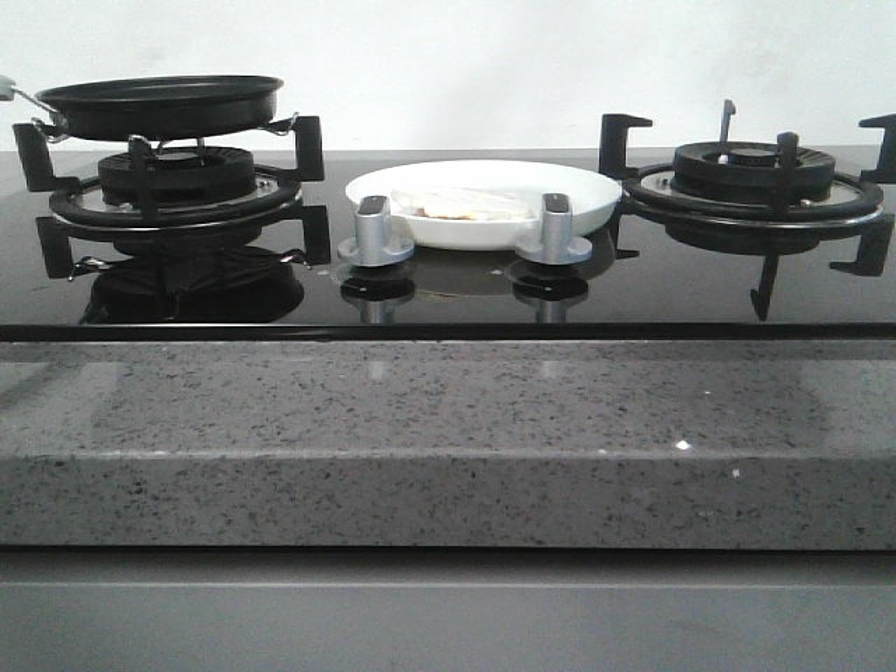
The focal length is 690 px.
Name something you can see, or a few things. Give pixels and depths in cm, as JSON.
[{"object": "black frying pan mint handle", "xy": [182, 105], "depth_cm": 43.4}, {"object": "fried egg", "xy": [426, 202], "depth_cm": 39.1}]
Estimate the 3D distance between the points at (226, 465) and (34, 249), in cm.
76.0
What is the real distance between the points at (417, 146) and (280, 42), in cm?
18.4
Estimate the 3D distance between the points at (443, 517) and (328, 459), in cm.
4.5
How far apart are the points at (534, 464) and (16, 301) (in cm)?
86.4
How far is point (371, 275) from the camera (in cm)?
36.1
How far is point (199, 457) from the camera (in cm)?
23.3
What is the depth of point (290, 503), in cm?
24.0
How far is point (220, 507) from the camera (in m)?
0.241
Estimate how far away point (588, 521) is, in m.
0.241
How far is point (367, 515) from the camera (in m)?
0.242
